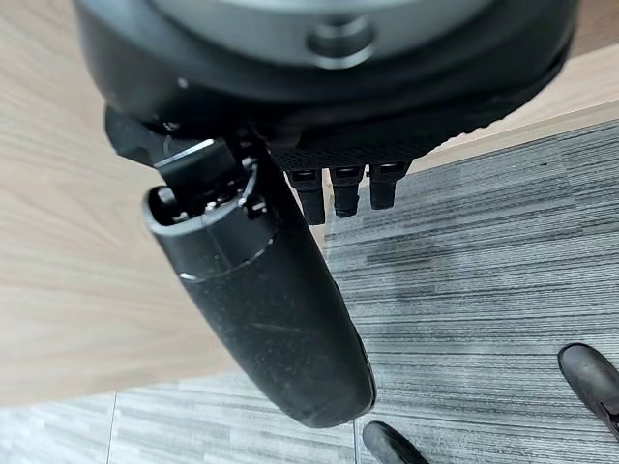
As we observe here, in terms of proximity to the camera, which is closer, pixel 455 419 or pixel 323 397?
pixel 323 397

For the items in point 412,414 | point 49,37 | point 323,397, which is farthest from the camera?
point 412,414

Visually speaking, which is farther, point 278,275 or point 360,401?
point 360,401

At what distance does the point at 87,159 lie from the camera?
0.324 metres

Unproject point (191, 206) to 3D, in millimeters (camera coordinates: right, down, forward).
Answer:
(-25, -8, 61)

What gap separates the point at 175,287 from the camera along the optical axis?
42.3cm

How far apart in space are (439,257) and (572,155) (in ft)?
0.960

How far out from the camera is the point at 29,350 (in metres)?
0.298

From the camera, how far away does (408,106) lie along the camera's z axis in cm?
5.3

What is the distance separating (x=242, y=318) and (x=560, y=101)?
0.680 m

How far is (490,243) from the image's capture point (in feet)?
1.873

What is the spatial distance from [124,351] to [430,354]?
0.530 meters

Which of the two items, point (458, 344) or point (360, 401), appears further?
point (458, 344)

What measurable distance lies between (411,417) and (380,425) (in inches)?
2.62

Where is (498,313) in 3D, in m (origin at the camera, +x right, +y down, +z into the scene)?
(0.350, 0.132, 0.540)

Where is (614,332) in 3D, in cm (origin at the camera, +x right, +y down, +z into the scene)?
(48.1, 14.1, 45.3)

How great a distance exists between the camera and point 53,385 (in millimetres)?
317

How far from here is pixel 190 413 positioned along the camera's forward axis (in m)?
0.886

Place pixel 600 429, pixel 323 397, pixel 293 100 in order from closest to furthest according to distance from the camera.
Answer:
pixel 293 100, pixel 323 397, pixel 600 429

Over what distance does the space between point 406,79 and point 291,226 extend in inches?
1.35

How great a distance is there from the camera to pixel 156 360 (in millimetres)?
409

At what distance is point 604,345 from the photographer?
0.455 metres

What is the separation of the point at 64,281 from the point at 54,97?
191mm
